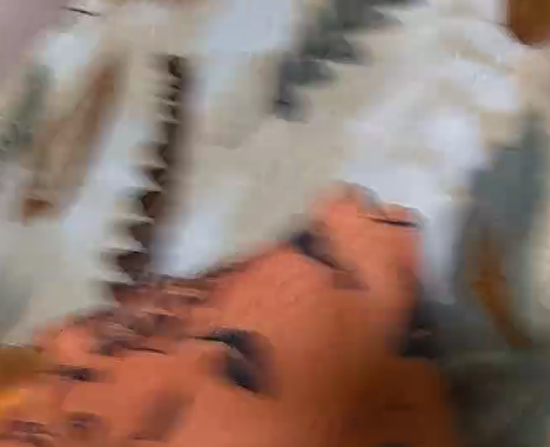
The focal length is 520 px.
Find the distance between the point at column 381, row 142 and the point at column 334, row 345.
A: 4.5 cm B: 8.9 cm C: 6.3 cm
B: 8.9 cm
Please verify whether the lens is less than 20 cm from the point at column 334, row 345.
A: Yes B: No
A: Yes
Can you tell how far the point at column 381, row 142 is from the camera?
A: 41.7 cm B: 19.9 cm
B: 19.9 cm
